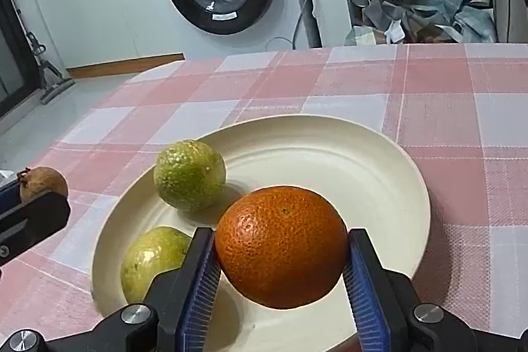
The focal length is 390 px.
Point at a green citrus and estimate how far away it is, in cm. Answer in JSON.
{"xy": [190, 175], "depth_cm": 23.6}
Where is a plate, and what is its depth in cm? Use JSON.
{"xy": [357, 164], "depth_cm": 25.1}
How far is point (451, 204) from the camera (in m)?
0.214
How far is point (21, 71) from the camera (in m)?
2.206
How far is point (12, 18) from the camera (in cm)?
207.2
